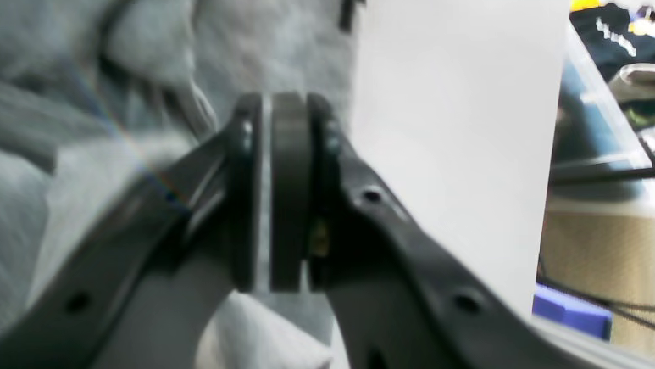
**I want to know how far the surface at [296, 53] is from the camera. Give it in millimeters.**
About 213 mm.

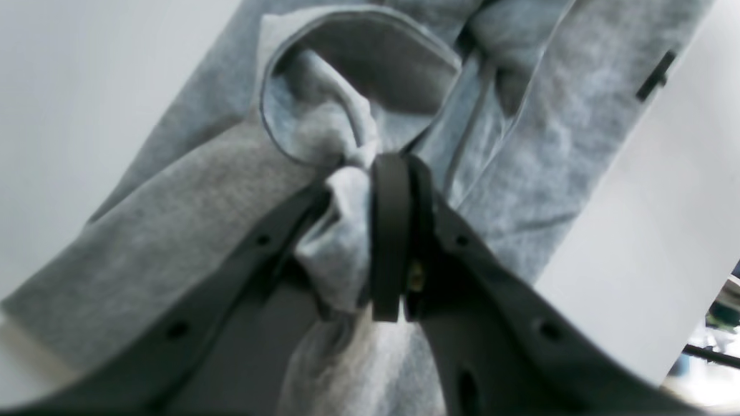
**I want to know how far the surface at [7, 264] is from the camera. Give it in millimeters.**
About 176 mm.

